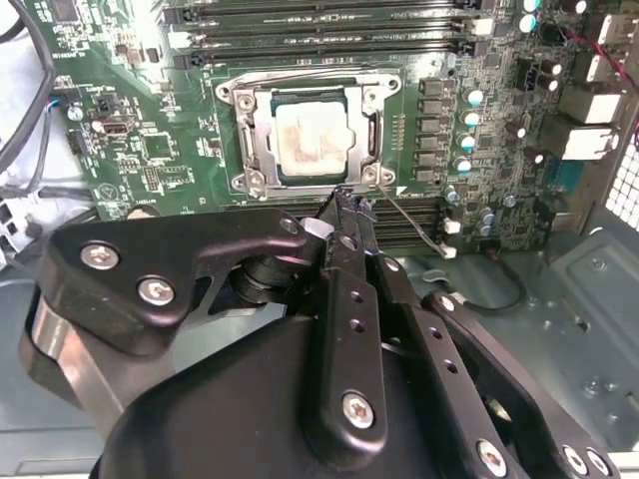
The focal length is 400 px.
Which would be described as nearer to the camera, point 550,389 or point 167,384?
point 167,384

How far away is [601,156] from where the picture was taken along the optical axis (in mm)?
213

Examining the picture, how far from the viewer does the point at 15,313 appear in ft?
0.83

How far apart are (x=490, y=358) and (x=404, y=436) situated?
0.04 metres

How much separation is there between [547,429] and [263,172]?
194 mm

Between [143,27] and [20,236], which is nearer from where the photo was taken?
[143,27]

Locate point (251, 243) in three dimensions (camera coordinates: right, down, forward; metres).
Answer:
(-0.016, 0.002, 0.097)

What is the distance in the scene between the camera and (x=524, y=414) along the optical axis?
89 millimetres

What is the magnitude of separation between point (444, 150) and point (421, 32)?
0.07 m

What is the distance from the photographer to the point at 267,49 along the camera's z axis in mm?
206

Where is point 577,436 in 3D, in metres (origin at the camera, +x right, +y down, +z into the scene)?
(0.056, 0.043, 0.084)

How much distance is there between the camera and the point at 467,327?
0.355 ft

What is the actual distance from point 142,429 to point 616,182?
0.818ft

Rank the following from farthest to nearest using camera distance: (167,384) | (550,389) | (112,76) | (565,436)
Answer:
(112,76)
(550,389)
(565,436)
(167,384)

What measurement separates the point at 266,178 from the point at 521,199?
16.7 centimetres

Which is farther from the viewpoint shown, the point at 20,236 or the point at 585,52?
the point at 20,236

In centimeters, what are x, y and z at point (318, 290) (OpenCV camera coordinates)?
(0.0, 1.3, 9.9)

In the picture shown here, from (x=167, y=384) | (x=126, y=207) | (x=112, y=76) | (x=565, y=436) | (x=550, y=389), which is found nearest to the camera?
(x=167, y=384)

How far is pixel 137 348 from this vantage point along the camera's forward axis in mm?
67

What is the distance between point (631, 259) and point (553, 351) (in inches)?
2.37

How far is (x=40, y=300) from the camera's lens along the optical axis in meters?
0.07

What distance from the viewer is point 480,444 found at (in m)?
0.07

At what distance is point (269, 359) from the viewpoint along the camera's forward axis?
0.237 feet
